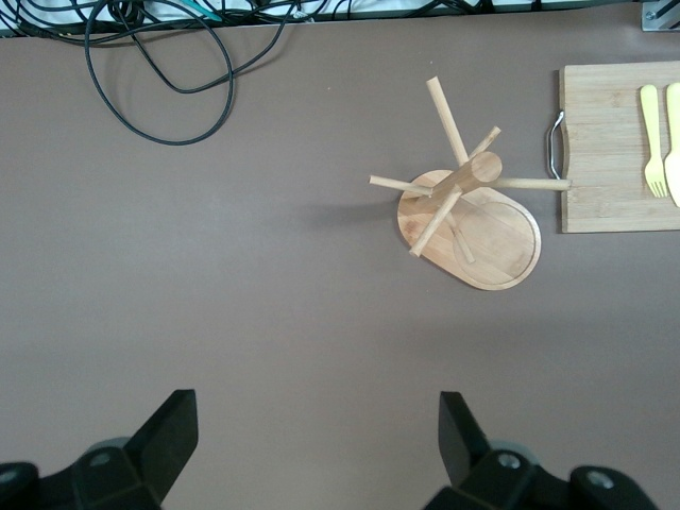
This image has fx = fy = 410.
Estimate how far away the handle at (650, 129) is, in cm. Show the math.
Physical size ≈ 10.0 cm
Edges: (648, 85), (652, 156)
Size in the image = √((652 − 648)² + (156 − 85)²) = 71 px
Distance from the camera = focal length × physical size ÷ size in the image = 410 × 10.0 ÷ 71 = 57.7 cm
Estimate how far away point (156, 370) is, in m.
0.625
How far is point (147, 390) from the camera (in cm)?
62.6
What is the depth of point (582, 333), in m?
0.608
